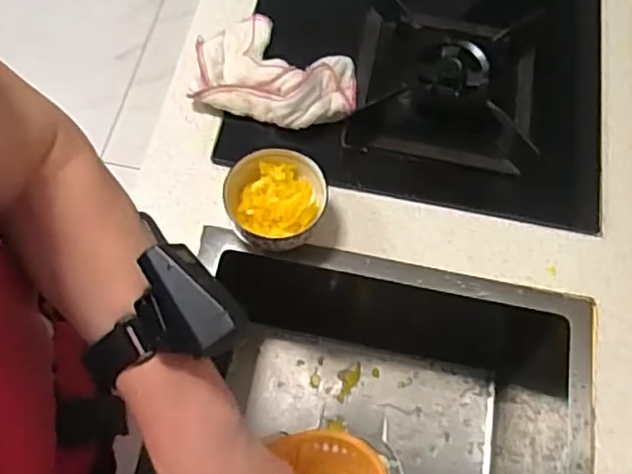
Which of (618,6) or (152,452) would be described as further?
(618,6)

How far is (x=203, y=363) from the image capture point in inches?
14.94

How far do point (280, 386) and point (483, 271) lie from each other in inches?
11.91

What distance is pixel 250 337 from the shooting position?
0.843m

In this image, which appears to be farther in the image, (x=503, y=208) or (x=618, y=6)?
(x=618, y=6)

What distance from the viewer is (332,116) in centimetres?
72.3

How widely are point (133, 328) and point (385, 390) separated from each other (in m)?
0.540

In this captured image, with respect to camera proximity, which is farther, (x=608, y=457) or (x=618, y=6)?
(x=618, y=6)

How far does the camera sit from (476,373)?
2.844 ft

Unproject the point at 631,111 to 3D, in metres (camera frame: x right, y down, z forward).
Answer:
(0.387, -0.154, 0.797)

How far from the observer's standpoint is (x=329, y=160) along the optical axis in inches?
28.30

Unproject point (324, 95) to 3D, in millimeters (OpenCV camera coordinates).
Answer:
(9, -157, 715)

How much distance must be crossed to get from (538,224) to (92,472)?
0.517 m

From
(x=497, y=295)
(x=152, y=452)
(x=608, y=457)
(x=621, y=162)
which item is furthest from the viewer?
(x=621, y=162)

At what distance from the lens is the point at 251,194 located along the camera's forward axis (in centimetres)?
66.9

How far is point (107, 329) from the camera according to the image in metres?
0.370

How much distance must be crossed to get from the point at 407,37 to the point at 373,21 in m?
0.053

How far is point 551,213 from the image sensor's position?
0.734 meters

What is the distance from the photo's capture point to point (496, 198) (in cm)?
72.5

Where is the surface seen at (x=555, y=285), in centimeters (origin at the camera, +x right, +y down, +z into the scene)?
(25.8, 5.2, 70.1)

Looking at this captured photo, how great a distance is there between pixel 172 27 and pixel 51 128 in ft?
4.166

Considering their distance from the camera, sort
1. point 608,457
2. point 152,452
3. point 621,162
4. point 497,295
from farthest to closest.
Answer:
point 621,162, point 497,295, point 608,457, point 152,452

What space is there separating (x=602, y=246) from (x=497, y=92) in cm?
20.9
